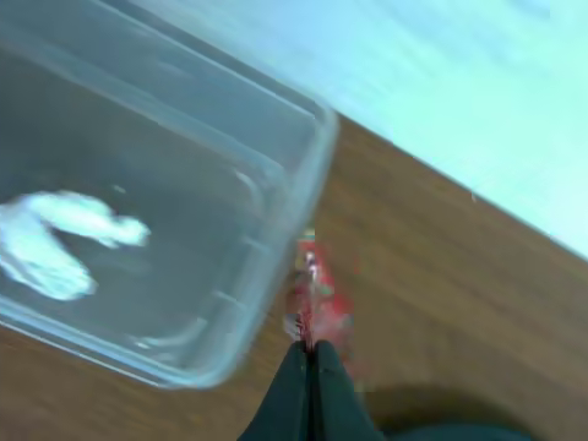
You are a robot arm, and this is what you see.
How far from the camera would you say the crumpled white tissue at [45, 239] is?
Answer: About 25.8 cm.
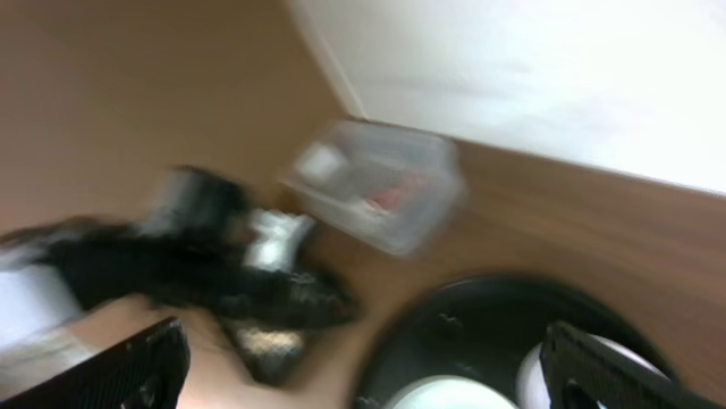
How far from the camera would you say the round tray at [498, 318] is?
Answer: About 47.2 cm.
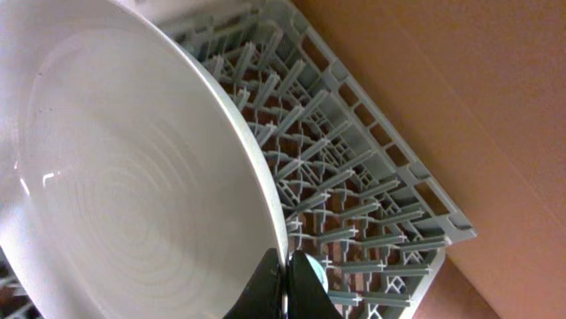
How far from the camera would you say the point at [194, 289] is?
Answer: About 15.1 cm.
